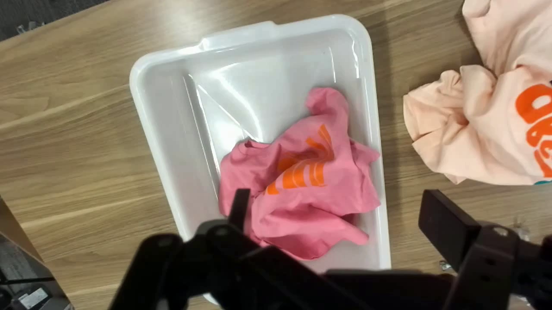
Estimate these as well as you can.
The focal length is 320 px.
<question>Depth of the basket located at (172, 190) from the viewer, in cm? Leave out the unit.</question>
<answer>41.2</answer>
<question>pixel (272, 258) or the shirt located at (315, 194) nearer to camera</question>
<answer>pixel (272, 258)</answer>
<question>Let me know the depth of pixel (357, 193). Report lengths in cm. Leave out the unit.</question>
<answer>36.5</answer>
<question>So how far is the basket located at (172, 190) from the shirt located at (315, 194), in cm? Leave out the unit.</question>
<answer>18.4</answer>
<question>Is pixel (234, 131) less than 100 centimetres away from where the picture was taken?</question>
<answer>Yes.</answer>
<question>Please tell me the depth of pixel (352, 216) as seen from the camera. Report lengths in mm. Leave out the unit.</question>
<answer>452</answer>
